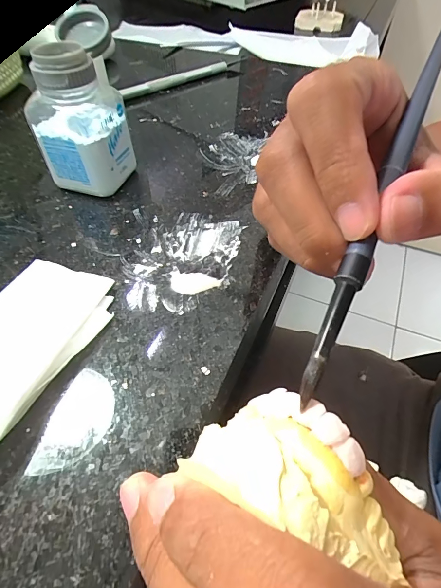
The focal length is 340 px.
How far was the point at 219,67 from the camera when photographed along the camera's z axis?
331 mm

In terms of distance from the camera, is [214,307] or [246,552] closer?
[246,552]

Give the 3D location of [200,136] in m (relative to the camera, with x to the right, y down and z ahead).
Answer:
(-0.015, -0.117, 0.252)

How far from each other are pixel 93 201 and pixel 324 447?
0.591ft

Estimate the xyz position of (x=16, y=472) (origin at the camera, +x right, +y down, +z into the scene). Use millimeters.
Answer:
(-67, 59, 112)

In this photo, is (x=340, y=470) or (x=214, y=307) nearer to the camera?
(x=340, y=470)

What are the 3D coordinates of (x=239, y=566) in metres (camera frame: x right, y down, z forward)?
(0.003, 0.049, 0.060)

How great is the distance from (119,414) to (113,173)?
137mm

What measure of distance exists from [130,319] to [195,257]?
1.84 inches

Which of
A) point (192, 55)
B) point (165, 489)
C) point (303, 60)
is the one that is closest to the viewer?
point (165, 489)

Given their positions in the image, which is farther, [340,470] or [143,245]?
[143,245]

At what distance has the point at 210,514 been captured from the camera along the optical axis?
0.070 meters

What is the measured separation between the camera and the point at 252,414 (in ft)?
0.329

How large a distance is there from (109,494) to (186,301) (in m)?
0.079

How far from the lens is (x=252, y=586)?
58 millimetres

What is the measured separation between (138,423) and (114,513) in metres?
0.028

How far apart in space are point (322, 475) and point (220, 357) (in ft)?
0.211

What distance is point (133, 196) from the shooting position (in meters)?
0.205

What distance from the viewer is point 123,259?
6.75 inches

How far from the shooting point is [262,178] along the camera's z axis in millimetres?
119

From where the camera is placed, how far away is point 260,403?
10.3 cm

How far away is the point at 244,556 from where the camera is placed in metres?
0.061

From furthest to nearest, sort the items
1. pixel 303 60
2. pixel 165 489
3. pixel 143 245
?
pixel 303 60 → pixel 143 245 → pixel 165 489
